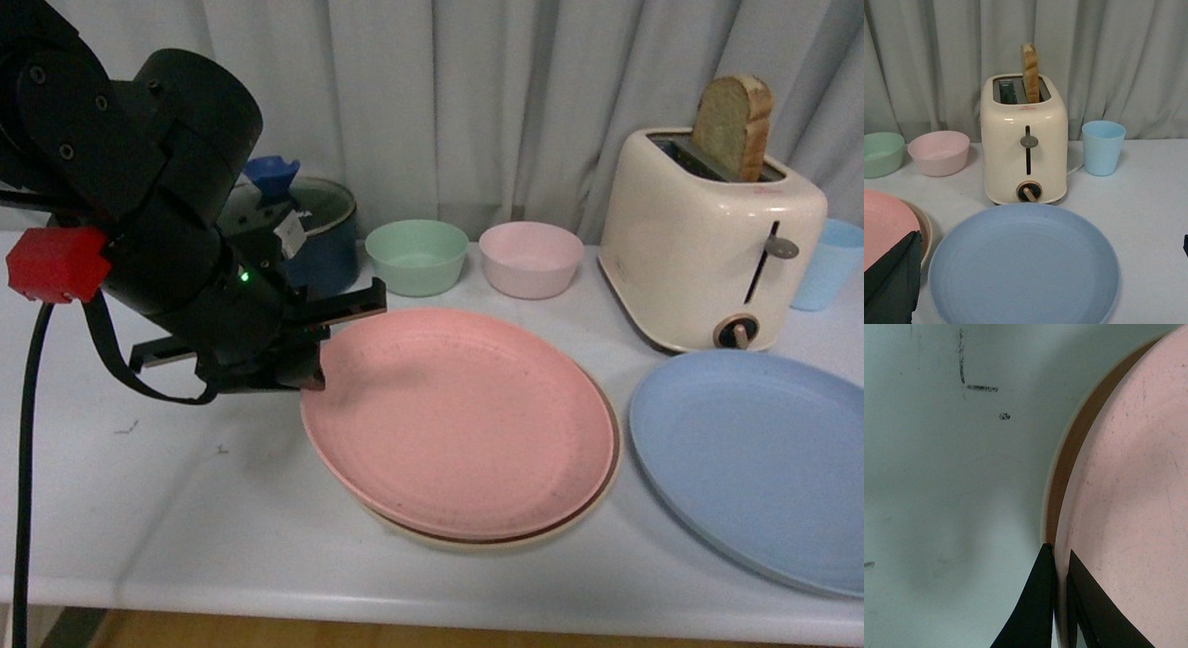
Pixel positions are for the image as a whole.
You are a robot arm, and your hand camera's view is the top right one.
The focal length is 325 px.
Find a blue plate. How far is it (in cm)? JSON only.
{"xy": [1022, 274], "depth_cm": 40.3}
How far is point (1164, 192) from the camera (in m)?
0.550
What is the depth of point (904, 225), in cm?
47.8
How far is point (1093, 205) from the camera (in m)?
0.525
